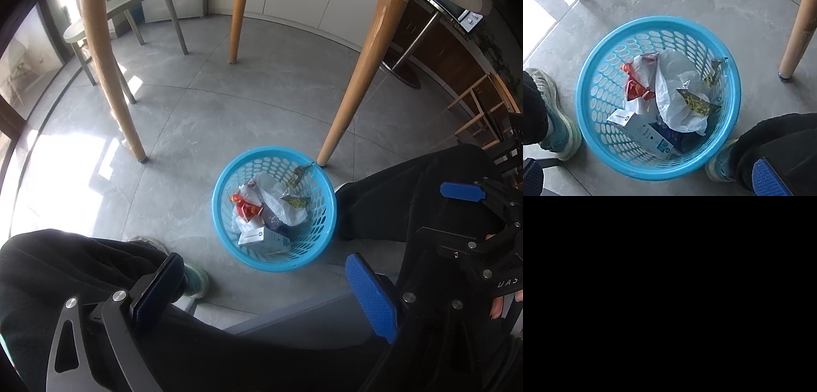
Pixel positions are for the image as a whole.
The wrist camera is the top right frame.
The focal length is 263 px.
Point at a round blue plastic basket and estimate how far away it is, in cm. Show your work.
Position in the image: (590, 79)
Edge pixels: (575, 98), (741, 98)
Span in pixels = 741 - 575 = 166 px
Real span ≈ 27.1 cm
Depth = focal length · real span / span in pixels = 263 · 27.1 / 166 = 42.9 cm
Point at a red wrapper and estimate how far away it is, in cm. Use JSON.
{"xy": [634, 87], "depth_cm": 49.9}
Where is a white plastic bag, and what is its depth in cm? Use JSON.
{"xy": [675, 91], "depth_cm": 46.5}
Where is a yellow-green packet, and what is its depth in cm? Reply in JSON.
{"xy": [698, 104], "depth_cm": 46.4}
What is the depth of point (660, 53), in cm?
50.6
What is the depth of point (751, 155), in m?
0.403
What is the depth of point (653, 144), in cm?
47.9
